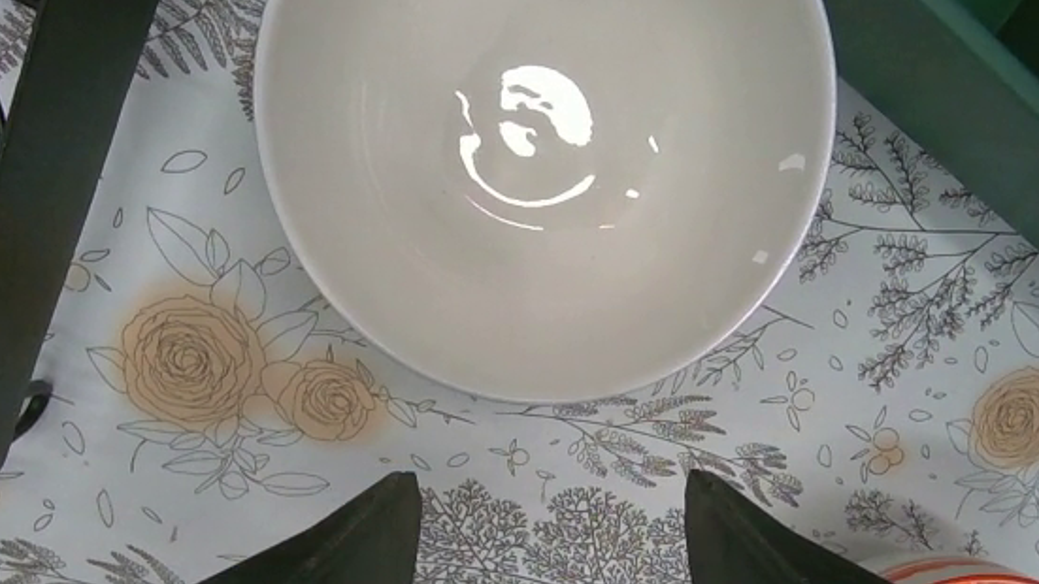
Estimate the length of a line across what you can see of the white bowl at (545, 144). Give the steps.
True size ≈ 11.7 cm
Edge pixels: (264, 167), (826, 167)
Apparent size = 826 - 264 = 562 px
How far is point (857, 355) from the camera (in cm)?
24.7
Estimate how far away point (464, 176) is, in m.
0.211
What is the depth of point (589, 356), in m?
0.177
